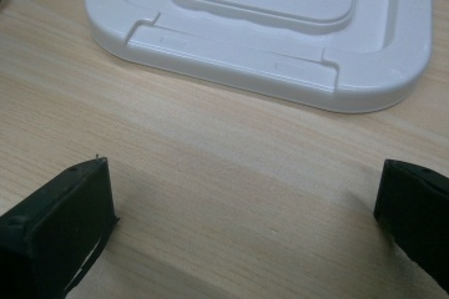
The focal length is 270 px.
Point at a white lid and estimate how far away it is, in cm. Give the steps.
Pixel: (280, 42)
Opposite edges: (117, 56), (429, 56)
Size in the image = 429 - 117 = 312 px
Actual size ≈ 13.9 cm
Distance from the camera = focal length * actual size / size in the image = 270 * 13.9 / 312 = 12.0 cm
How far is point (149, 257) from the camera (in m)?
0.090
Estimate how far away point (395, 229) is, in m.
0.077
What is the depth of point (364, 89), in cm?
10.7
